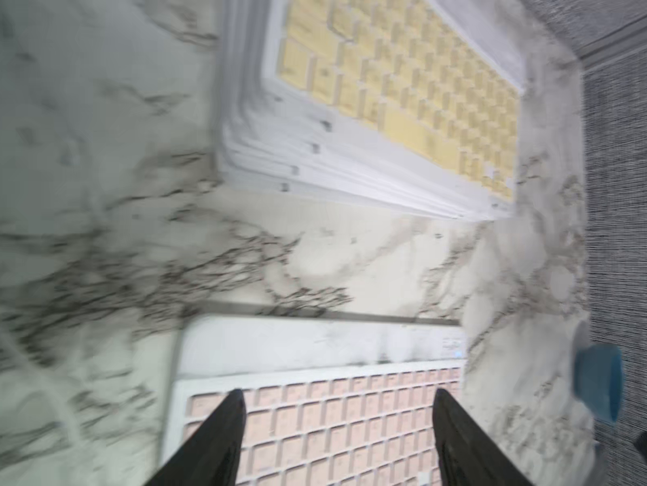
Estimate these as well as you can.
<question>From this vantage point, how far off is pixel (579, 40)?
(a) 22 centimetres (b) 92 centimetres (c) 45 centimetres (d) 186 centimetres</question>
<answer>(c)</answer>
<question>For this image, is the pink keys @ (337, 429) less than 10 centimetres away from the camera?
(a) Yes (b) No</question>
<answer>(b)</answer>
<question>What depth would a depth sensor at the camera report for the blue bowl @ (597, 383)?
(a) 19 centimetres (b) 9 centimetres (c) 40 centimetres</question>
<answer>(c)</answer>
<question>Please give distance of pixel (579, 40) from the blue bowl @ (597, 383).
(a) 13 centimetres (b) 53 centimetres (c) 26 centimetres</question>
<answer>(b)</answer>
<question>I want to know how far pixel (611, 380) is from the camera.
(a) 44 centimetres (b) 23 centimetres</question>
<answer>(a)</answer>
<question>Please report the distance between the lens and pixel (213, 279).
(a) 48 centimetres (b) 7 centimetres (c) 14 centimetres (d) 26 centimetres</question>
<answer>(c)</answer>
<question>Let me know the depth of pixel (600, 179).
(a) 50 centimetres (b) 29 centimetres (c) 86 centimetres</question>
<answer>(a)</answer>
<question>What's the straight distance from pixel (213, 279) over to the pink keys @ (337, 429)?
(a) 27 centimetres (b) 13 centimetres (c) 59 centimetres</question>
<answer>(b)</answer>
